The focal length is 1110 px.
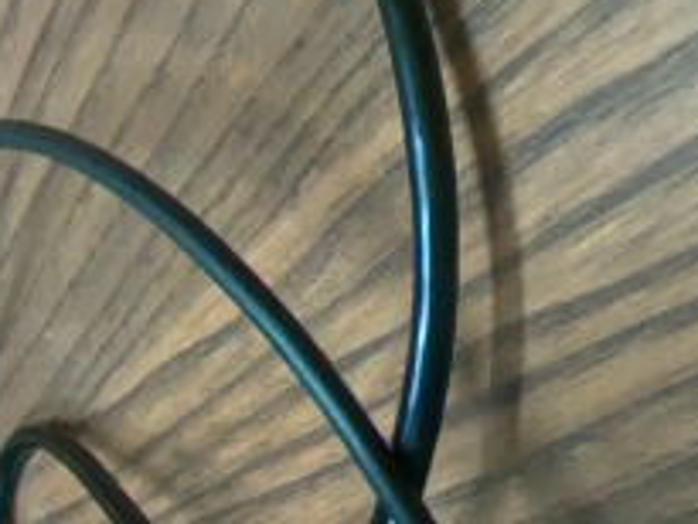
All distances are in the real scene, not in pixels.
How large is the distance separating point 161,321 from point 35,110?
0.151 feet

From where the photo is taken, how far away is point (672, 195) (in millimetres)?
107

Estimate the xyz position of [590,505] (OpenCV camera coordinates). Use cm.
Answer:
(2.8, 2.8, 12.3)

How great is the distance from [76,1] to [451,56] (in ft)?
0.269

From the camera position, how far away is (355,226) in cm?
14.4

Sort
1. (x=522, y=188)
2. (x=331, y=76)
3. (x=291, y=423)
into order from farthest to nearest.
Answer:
(x=291, y=423) → (x=331, y=76) → (x=522, y=188)

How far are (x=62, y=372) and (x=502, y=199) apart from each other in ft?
0.397

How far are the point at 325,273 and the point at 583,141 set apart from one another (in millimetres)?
48

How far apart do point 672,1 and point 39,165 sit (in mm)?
134

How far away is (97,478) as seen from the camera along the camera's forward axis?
210 mm

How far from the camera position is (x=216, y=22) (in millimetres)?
157

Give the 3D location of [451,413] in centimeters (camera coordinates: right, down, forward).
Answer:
(1.3, 1.9, 13.7)

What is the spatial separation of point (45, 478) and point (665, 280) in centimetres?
16.2

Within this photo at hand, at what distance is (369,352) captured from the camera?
147 mm

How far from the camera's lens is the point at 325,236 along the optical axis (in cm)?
14.9

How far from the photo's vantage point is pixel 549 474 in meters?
0.127

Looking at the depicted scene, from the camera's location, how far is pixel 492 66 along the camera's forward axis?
12.1 cm

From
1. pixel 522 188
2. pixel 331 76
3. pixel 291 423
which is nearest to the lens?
pixel 522 188

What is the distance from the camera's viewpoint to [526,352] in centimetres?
12.6

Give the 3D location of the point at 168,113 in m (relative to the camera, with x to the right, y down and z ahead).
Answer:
(-0.026, -0.022, 0.171)

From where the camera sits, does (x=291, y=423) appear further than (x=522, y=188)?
Yes

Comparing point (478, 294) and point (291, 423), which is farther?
point (291, 423)
